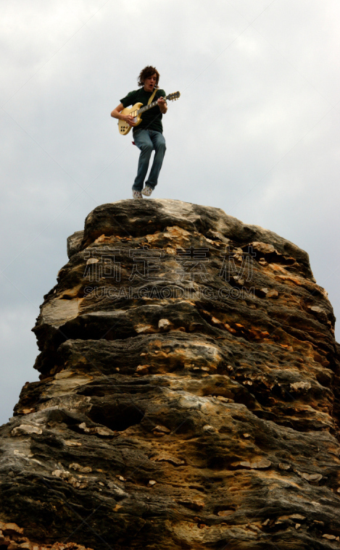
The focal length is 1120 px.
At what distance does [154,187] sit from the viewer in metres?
22.6

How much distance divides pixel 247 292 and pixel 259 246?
2385 millimetres

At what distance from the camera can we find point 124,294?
644 inches

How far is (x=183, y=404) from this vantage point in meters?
13.1

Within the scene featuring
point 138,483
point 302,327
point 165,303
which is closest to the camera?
point 138,483

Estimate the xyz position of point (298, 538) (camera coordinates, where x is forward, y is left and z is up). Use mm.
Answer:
(11166, -1282, -2636)

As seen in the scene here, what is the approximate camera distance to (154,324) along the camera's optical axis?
15.4m

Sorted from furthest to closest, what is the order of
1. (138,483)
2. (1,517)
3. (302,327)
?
(302,327) → (138,483) → (1,517)

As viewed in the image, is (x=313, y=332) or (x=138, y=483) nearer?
(x=138, y=483)

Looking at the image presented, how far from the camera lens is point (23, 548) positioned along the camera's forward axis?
32.0 ft

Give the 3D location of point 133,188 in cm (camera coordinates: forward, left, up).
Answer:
(2259, 73, 174)

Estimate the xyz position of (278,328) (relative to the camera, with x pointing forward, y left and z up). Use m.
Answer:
(17.89, -1.74, -0.86)

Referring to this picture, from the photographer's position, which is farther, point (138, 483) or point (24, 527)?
point (138, 483)

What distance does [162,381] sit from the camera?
45.1ft

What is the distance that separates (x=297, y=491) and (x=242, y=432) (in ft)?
3.68

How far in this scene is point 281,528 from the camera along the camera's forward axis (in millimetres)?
11338

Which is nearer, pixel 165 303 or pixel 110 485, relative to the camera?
pixel 110 485

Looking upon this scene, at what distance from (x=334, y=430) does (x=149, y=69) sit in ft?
32.5

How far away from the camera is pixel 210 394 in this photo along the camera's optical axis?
13.9 m

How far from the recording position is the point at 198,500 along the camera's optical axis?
11.9 metres

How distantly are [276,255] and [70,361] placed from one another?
746 cm

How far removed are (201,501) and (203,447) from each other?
0.92m

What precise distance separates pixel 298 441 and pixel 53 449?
4.13 m
